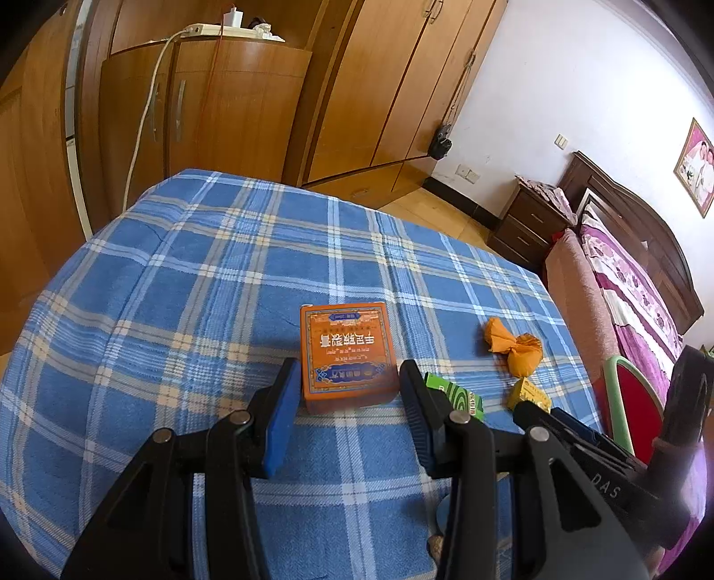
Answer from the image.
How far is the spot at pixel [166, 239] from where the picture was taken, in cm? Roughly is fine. 20cm
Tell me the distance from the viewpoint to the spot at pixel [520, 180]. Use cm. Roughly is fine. 152cm
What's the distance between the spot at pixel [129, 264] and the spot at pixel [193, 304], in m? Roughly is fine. 0.07m
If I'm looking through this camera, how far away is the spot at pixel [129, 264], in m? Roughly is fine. 0.16m
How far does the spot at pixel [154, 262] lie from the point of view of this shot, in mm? 175mm
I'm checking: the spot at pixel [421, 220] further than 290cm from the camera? no
